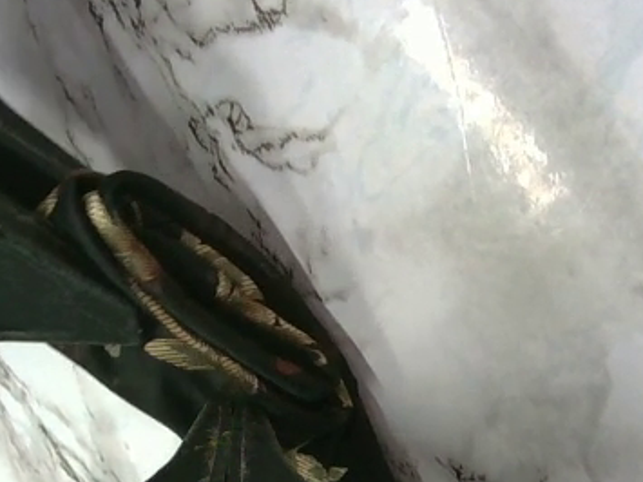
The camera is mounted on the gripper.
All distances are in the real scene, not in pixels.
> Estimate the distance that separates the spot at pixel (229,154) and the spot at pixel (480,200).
Around 6 centimeters.
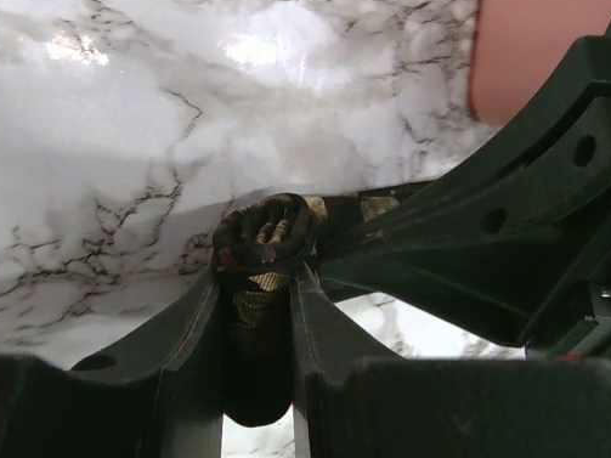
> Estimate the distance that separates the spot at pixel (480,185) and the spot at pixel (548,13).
Around 14 centimeters.
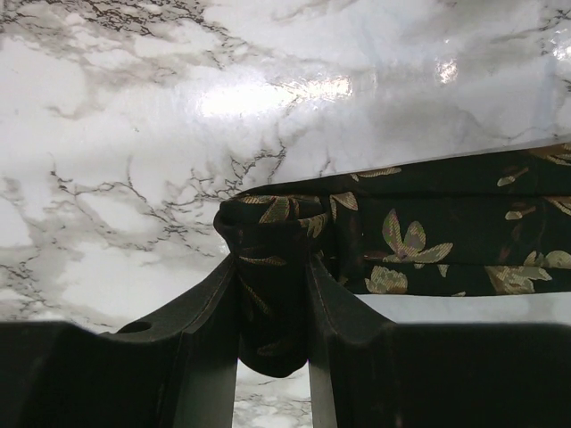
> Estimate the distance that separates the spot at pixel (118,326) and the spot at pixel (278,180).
Around 16 centimeters.
